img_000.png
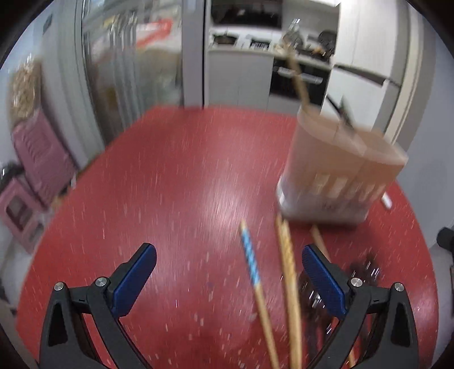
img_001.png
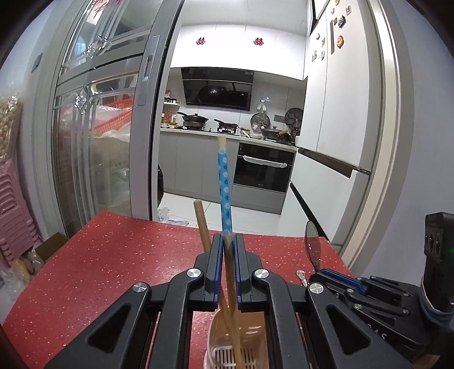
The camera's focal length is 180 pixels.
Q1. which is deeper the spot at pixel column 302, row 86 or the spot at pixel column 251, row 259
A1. spot at pixel column 302, row 86

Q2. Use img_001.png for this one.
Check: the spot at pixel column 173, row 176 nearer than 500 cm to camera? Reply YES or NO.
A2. YES

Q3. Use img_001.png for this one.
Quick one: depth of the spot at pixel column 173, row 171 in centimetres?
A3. 199.6

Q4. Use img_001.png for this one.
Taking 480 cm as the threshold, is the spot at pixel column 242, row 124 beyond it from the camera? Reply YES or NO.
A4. NO

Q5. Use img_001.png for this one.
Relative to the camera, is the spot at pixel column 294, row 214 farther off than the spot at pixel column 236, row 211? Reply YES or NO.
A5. NO

